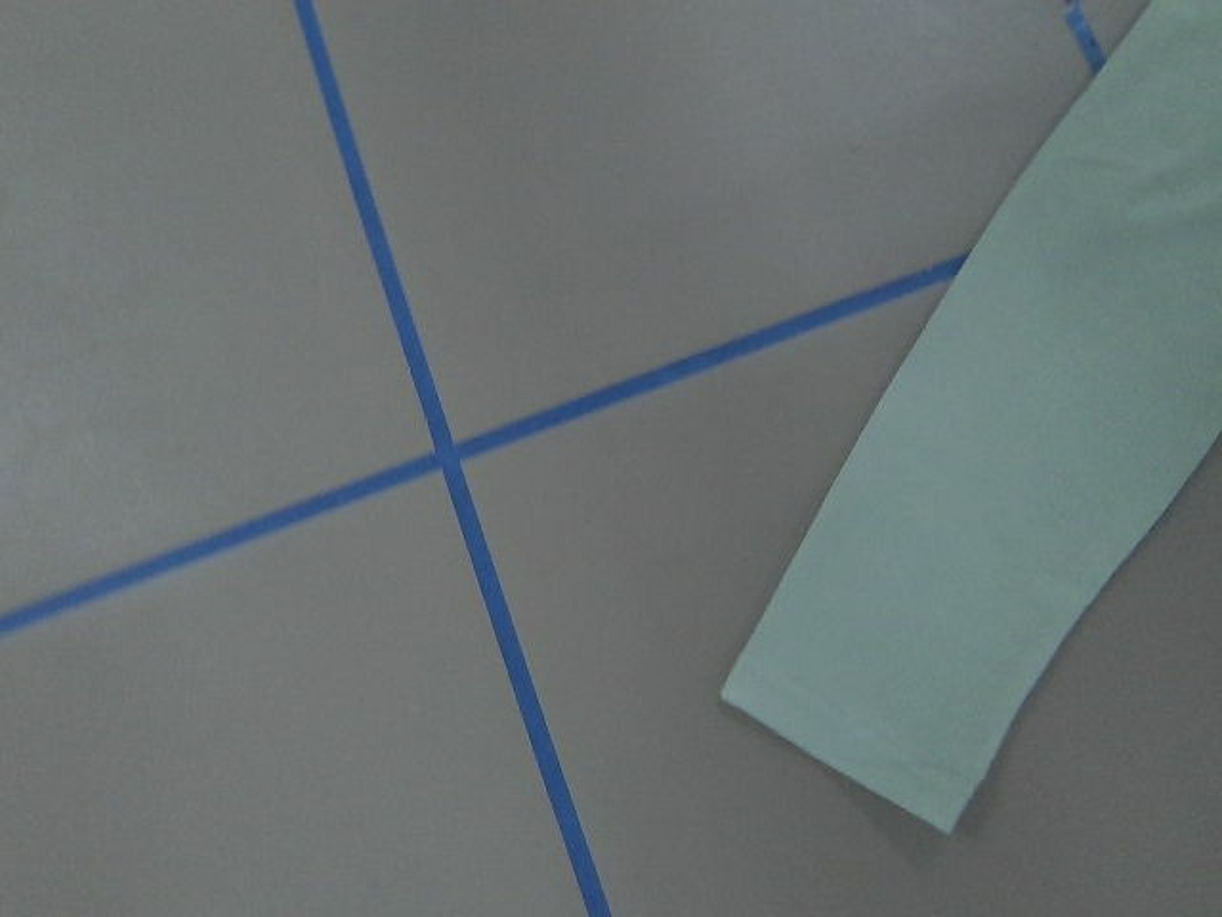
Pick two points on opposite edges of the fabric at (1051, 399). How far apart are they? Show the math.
Physical span ~ 14.5 cm
Endpoints: (928, 323), (1183, 482)
Span in pixels = sqrt((1183 - 928)**2 + (482 - 323)**2) = 301 px
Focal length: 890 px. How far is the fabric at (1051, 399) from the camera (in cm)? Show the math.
Depth = focal length * physical span / span in pixels = 890 * 14.5 / 301 = 42.9 cm
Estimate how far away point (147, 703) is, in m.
0.44
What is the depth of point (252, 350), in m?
0.47
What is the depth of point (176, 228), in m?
0.49
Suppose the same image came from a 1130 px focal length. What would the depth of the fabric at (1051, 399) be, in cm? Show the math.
Depth = focal length * physical span / span in pixels = 1130 * 14.5 / 301 = 54.4 cm
